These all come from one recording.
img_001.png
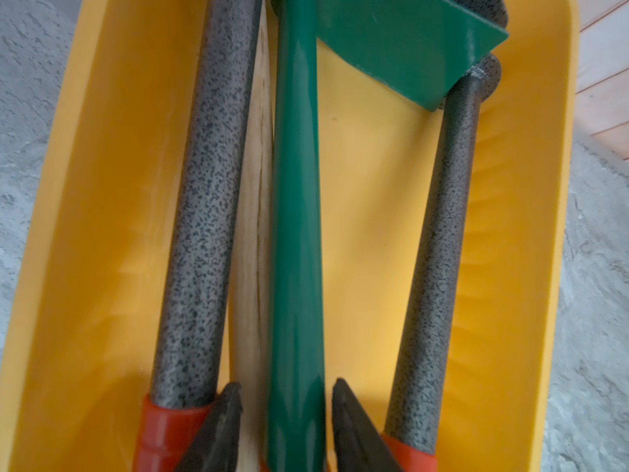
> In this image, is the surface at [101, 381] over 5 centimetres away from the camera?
yes
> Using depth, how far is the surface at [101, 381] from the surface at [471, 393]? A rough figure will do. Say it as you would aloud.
twenty-one centimetres
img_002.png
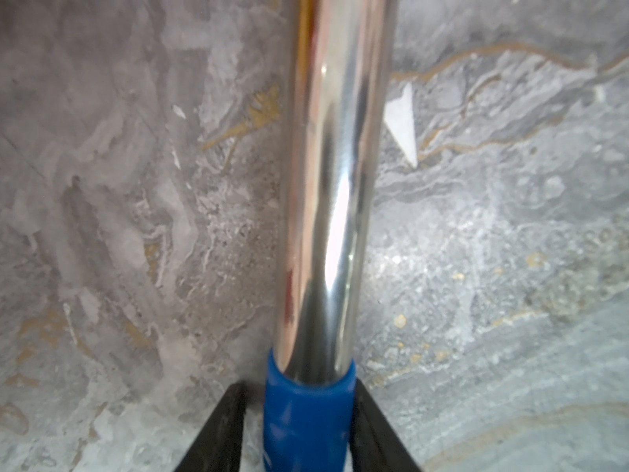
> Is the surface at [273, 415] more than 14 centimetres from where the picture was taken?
no
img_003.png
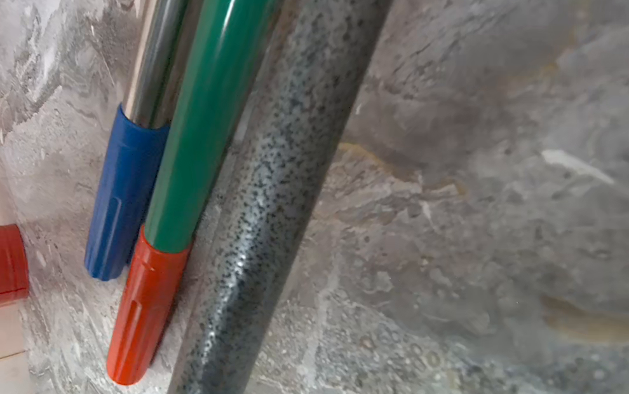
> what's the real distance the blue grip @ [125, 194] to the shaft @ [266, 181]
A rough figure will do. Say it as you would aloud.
fourteen centimetres
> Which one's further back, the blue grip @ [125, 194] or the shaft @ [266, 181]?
the blue grip
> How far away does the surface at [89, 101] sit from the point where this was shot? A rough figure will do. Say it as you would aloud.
twenty-eight centimetres
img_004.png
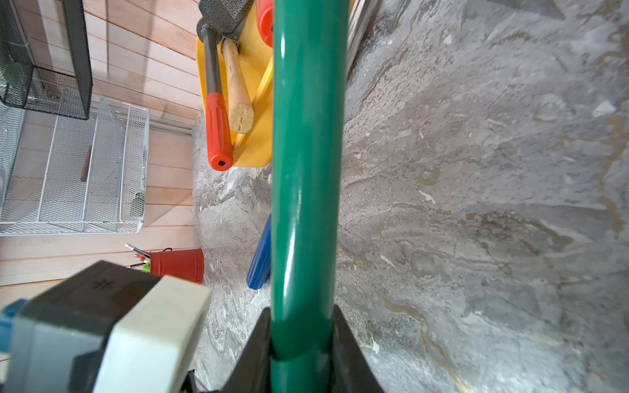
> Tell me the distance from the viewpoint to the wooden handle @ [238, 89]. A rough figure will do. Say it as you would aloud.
twenty-two centimetres
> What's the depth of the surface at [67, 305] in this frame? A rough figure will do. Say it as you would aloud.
seven centimetres
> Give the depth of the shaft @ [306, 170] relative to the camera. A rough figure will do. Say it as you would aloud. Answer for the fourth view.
six centimetres
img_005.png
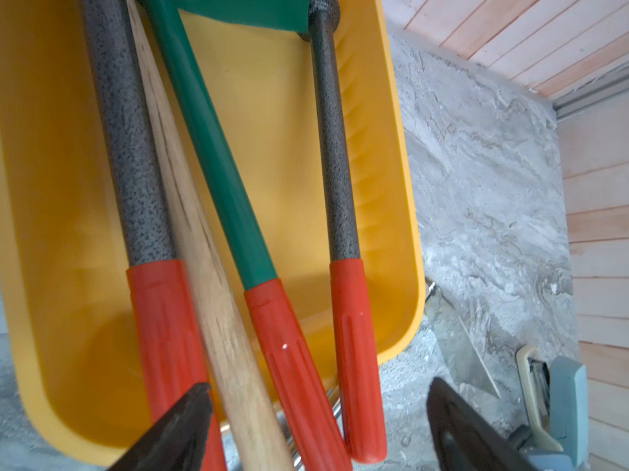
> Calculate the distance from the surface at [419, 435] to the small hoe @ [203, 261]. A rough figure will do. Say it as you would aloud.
thirty centimetres
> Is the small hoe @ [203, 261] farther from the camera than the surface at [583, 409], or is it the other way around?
the surface at [583, 409]
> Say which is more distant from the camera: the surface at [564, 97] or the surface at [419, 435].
the surface at [564, 97]
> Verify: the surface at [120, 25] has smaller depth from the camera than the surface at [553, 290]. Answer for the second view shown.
yes
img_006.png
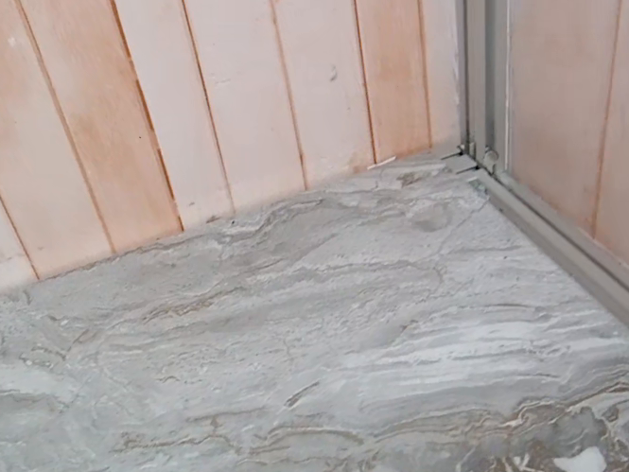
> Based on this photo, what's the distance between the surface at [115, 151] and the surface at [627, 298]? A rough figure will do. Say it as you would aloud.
thirty-nine centimetres
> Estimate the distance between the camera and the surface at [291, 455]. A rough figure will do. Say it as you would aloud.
thirty-three centimetres
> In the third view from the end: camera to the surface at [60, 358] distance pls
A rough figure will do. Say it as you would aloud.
six centimetres
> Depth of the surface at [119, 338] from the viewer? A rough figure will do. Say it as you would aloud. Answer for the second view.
eight centimetres
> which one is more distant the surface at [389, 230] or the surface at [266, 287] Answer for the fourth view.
the surface at [266, 287]
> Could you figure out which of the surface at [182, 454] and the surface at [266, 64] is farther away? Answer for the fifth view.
the surface at [266, 64]
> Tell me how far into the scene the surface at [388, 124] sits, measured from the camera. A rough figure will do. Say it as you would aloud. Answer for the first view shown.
twenty-one centimetres
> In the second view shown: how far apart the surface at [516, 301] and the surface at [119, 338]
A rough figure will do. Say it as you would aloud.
thirteen centimetres
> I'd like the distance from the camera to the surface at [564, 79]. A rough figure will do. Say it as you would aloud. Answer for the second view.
eight centimetres
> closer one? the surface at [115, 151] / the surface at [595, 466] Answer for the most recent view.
the surface at [595, 466]
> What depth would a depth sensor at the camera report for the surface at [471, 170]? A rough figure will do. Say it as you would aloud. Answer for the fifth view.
thirty-seven centimetres
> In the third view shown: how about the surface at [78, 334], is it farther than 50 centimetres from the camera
no
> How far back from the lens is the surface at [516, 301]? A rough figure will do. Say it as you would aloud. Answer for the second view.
nine centimetres
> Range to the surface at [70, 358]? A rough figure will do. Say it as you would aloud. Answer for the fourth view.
six centimetres
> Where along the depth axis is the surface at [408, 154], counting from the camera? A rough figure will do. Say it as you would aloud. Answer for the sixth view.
fifty-nine centimetres
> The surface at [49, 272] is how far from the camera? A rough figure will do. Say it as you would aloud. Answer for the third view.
thirty-nine centimetres
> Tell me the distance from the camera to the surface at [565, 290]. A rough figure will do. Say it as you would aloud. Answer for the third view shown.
eleven centimetres
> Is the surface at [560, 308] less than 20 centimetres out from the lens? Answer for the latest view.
no
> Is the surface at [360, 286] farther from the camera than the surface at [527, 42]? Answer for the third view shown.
yes
